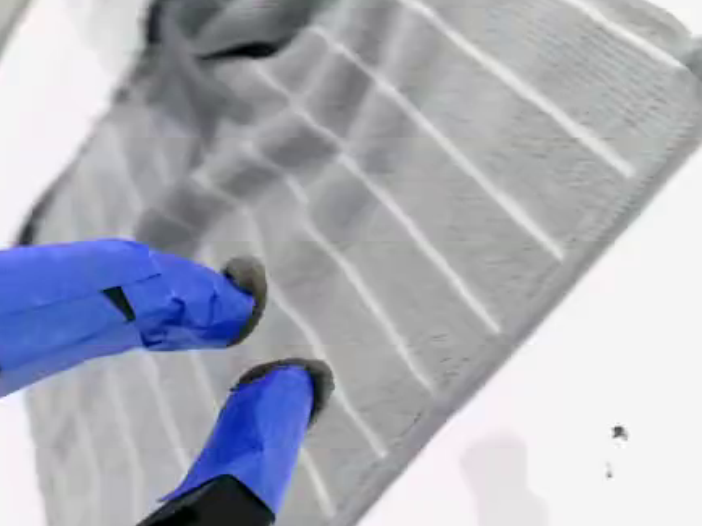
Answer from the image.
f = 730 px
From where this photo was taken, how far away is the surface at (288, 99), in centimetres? roughly 28.6 centimetres
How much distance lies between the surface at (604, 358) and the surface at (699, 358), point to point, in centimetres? roughly 2.2 centimetres
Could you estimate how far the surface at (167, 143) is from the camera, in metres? roughly 0.352 metres
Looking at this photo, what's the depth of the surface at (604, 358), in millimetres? roughly 177 millimetres
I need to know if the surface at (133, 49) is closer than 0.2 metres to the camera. no
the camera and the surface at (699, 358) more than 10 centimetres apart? yes
